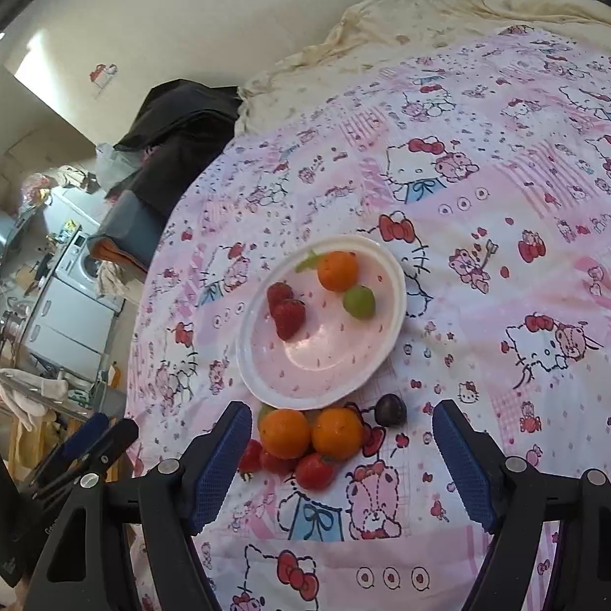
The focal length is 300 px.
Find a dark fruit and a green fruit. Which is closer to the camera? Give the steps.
Dark fruit: pixel (390, 408), depth ≈ 22.5 cm
Green fruit: pixel (358, 300), depth ≈ 28.2 cm
Compare the depths: 22.5 < 28.2
Closer to the camera: dark fruit
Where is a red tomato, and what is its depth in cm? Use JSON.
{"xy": [314, 472], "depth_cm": 21.0}
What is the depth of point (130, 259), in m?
0.52
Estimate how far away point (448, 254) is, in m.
0.27
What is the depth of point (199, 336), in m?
0.39
